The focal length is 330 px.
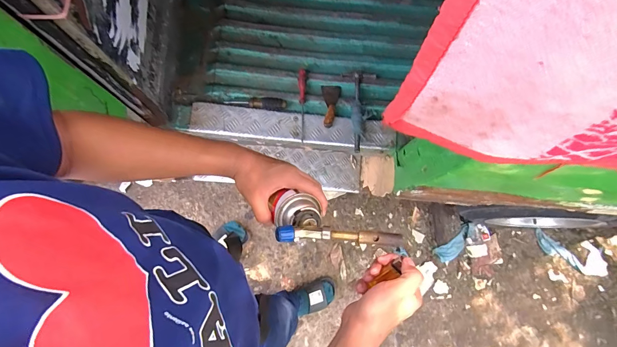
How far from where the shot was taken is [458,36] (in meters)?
0.339

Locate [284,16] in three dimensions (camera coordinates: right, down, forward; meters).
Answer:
(-0.073, -0.472, 0.995)

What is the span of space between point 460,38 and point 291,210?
0.276 metres

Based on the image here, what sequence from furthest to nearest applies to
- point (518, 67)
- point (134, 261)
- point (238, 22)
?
1. point (238, 22)
2. point (518, 67)
3. point (134, 261)

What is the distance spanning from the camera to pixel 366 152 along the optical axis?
96.6cm

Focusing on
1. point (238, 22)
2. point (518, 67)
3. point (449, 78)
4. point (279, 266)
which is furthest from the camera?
point (279, 266)

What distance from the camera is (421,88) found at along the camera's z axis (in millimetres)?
435

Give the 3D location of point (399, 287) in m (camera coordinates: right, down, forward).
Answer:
(0.101, 0.127, 0.366)

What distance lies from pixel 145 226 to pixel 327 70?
786 millimetres

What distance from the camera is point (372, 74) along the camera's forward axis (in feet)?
3.172

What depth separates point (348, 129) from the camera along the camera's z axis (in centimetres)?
91.9

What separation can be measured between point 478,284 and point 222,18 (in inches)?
53.47

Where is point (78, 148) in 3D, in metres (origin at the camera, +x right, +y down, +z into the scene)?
(-0.259, -0.028, 0.372)

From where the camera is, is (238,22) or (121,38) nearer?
(121,38)

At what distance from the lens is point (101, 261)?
22.8 centimetres

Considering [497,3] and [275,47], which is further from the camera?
[275,47]

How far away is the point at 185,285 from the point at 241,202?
3.421 ft

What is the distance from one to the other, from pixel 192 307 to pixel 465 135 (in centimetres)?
42.3

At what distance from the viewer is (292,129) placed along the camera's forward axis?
0.921 meters

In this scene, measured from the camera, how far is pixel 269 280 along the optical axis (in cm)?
128.5

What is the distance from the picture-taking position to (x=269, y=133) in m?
0.919

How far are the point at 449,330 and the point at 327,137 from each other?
95.7 centimetres

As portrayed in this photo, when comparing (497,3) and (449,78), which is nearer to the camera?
(497,3)
